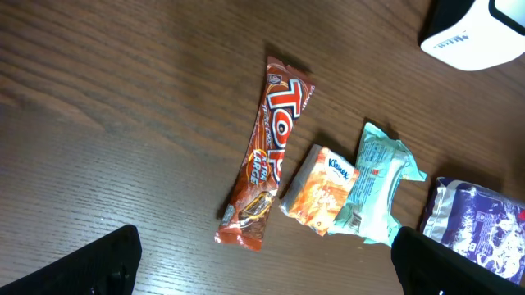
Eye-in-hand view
**Question:** How far must the end effector move forward until its tips are level with the red snack packet seen at (x=289, y=89)? Reply in plain English.
**Answer:** I'd say 0.154 m.

**Question:** What side-to-side motion aligns the claw with the red snack packet seen at (x=289, y=89)? Reply in plain English.
**Answer:** Just about 0.021 m right.

**Question:** Gripper frame: the red snack packet seen at (x=289, y=89)'s up/down offset from the tool axis? Reply in plain English.
**Answer:** About 0.017 m up.

